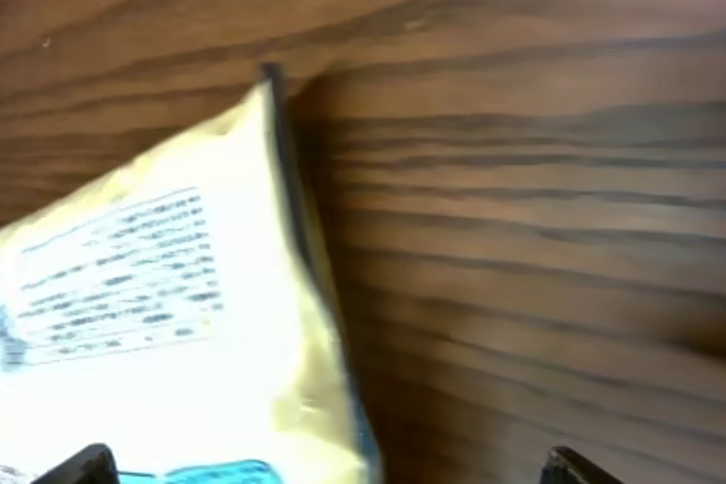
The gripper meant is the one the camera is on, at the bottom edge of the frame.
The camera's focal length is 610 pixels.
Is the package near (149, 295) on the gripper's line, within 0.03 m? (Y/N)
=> N
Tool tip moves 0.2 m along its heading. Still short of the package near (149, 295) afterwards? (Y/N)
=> N
